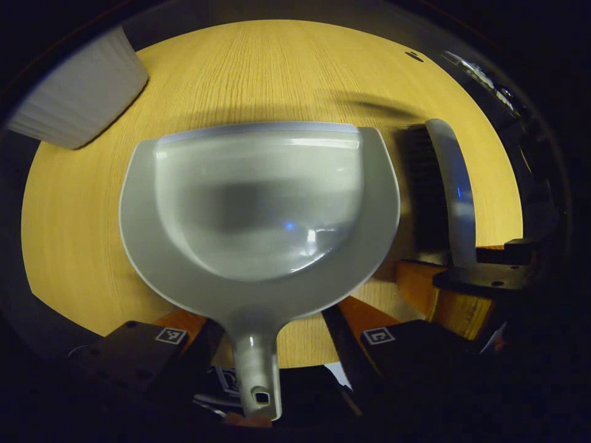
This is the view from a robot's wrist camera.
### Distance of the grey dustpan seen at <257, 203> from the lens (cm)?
About 14.0 cm

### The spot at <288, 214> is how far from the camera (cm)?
About 14.2 cm

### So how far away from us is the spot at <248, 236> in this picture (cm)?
About 13.7 cm

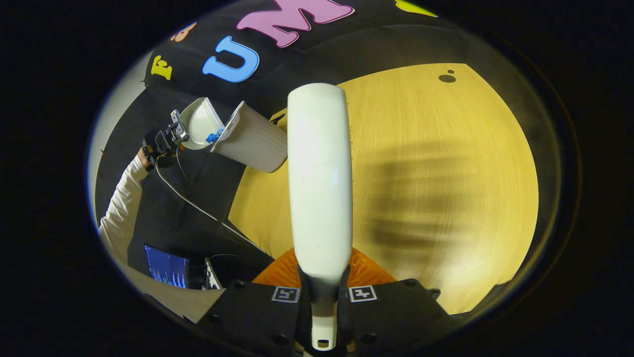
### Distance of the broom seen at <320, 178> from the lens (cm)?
About 8.7 cm

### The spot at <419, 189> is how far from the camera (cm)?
About 23.8 cm

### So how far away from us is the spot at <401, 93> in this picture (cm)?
About 33.9 cm

